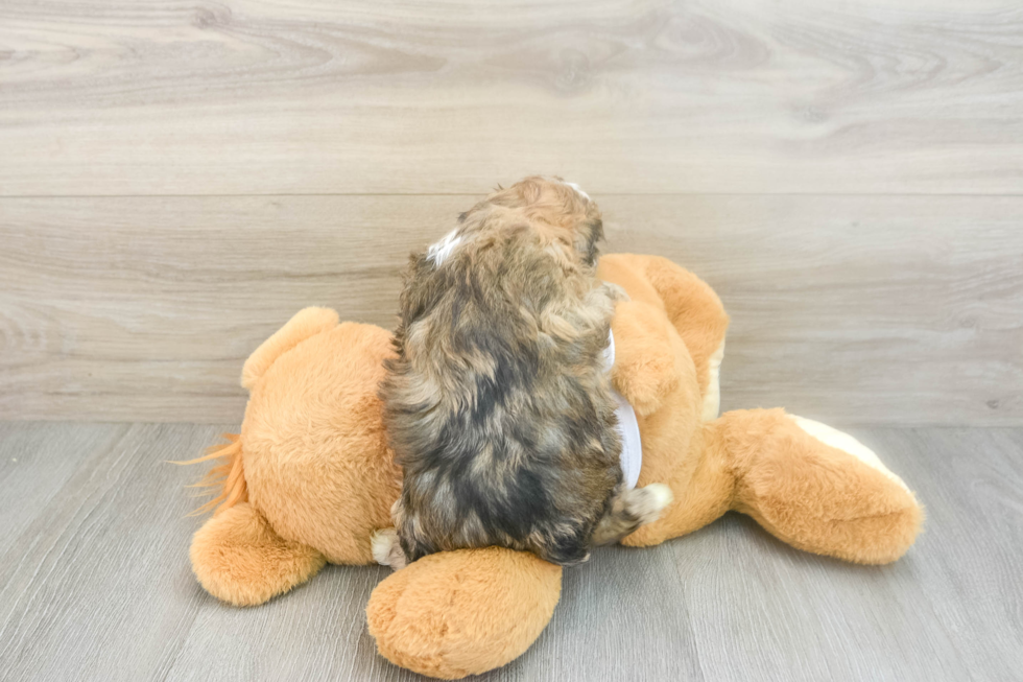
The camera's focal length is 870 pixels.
From where this photo was taken, how far away is the fluffy puppy?
Answer: 18.8 inches
Does the fluffy puppy measure less than 10 inches from side to side? Reply YES or NO.
Answer: YES
